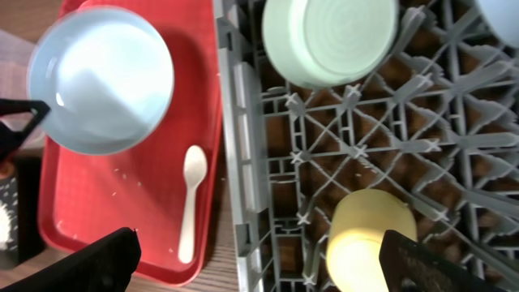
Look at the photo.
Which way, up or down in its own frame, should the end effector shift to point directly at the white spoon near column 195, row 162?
down
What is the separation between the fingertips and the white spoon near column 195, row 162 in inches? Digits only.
10.4
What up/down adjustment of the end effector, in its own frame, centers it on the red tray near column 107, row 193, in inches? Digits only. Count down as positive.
6.3
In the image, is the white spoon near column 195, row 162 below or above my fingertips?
above
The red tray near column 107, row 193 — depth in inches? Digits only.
15.6
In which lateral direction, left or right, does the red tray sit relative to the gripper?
left
